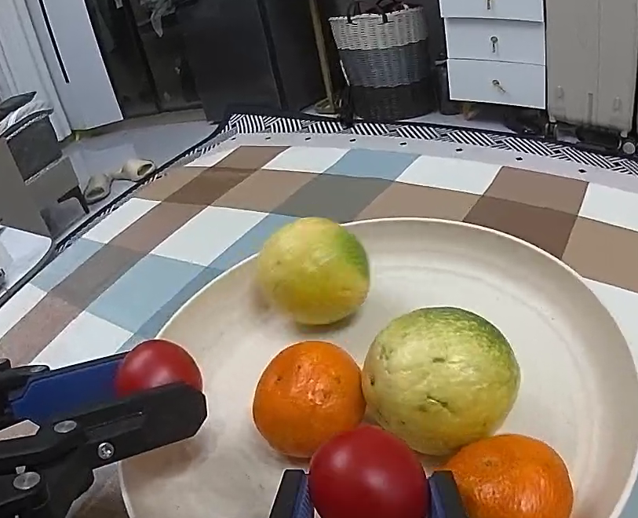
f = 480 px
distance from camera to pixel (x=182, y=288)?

11.4 inches

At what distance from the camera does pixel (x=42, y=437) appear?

4.2 inches

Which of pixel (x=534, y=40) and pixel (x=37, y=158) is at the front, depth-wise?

Pixel (x=534, y=40)

